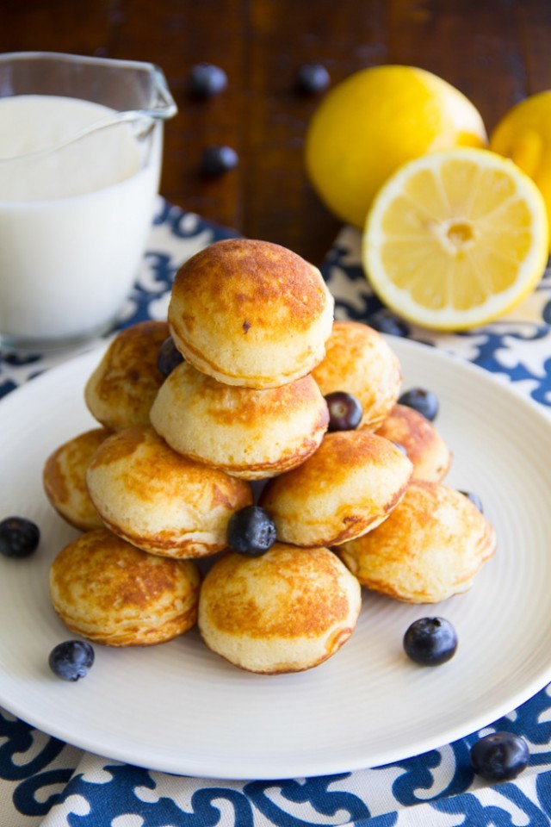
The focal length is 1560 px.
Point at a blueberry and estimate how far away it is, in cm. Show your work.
Location: (499, 756)
Endpoints: (471, 761), (529, 751)
Apparent size = sqrt((529 - 471)^2 + (761 - 751)^2) = 59 px
Actual size: about 1.5 cm
Depth = focal length * actual size / apparent size = 1560 * 1.5 / 59 = 39.7 cm
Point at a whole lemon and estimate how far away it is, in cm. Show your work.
Location: (382, 132)
Endpoints: (308, 175), (456, 89)
Apparent size = sqrt((456 - 308)^2 + (175 - 89)^2) = 171 px
Actual size: about 6.7 cm
Depth = focal length * actual size / apparent size = 1560 * 6.7 / 171 = 61.1 cm
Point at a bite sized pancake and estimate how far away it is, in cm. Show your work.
Location: (240, 422)
Endpoints: (151, 412), (323, 432)
Apparent size = sqrt((323 - 151)^2 + (432 - 412)^2) = 173 px
Actual size: about 4.5 cm
Depth = focal length * actual size / apparent size = 1560 * 4.5 / 173 = 40.6 cm
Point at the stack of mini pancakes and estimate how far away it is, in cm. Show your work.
Location: (246, 460)
Endpoints: (60, 446), (491, 525)
Apparent size = sqrt((491 - 60)^2 + (525 - 446)^2) = 438 px
Actual size: about 11.5 cm
Depth = focal length * actual size / apparent size = 1560 * 11.5 / 438 = 41.0 cm
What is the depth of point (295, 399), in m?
0.408
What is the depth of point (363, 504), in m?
0.407
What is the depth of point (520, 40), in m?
0.765
